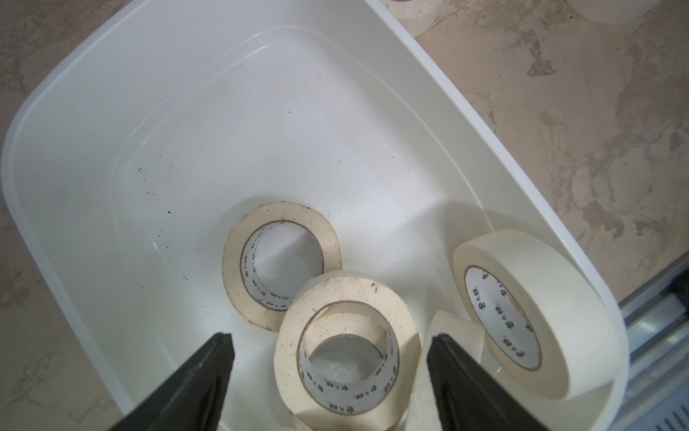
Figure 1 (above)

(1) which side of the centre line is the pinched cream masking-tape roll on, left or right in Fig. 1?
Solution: right
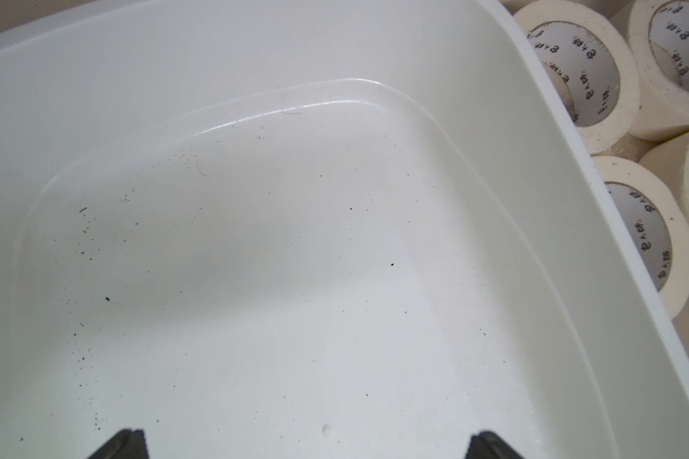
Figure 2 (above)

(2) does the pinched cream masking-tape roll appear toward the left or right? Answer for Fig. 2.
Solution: right
